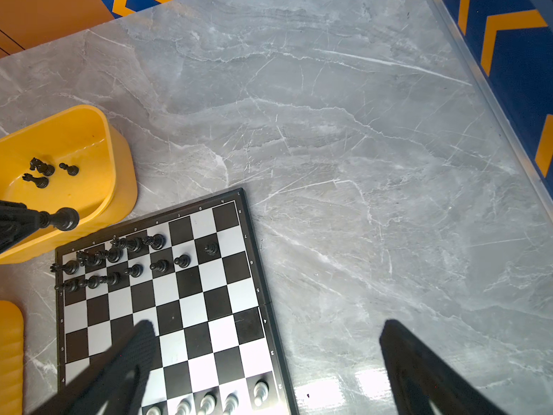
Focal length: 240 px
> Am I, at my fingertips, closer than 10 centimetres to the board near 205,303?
No
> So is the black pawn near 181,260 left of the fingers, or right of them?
left
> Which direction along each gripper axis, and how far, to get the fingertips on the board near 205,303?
Left: 7.3 centimetres / down: 15.7 centimetres / forward: 14.7 centimetres
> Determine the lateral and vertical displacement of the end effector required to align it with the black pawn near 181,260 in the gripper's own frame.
Left: 10.3 centimetres / down: 11.4 centimetres
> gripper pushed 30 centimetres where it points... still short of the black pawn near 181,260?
No
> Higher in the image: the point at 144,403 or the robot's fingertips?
The robot's fingertips
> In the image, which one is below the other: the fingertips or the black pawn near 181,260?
The fingertips
